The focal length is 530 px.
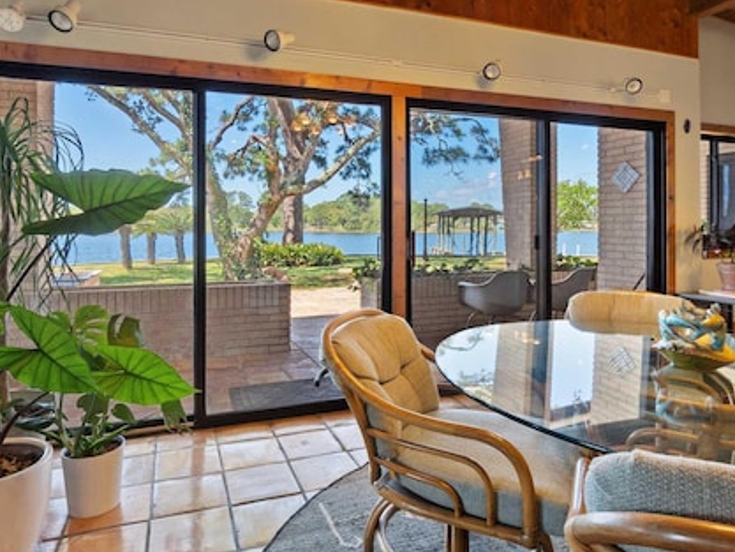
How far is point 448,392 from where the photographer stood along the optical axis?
3.73 m

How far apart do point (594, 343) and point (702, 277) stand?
11.4ft

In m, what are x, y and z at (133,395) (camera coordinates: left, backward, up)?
(0.69, -1.57, -0.35)

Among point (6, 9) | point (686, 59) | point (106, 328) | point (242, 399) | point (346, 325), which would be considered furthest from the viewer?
point (686, 59)

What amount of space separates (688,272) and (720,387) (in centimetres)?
326

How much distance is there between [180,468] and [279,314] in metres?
1.23

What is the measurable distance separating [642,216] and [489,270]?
5.19ft

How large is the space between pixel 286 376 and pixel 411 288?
104 centimetres

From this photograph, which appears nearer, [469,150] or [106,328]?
[106,328]

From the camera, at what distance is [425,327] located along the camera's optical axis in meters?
3.87

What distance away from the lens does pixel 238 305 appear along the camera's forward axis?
3402mm

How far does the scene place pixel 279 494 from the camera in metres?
2.34

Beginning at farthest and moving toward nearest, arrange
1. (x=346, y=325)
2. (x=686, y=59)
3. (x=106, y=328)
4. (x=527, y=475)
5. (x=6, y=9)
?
1. (x=686, y=59)
2. (x=6, y=9)
3. (x=106, y=328)
4. (x=346, y=325)
5. (x=527, y=475)

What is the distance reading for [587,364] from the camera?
77.7 inches

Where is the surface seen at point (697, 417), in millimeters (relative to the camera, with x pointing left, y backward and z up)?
(-909, -1479, -386)

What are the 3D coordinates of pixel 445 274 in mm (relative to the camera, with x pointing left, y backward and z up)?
(-570, -3885, 18)

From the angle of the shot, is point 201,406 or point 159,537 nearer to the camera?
point 159,537

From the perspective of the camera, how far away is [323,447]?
285cm

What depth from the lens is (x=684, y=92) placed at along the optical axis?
4.38 metres

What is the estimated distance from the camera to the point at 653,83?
14.0ft

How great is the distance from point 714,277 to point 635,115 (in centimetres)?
205

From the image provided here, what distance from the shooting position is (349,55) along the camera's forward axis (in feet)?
10.8

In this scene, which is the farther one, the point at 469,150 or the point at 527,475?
the point at 469,150
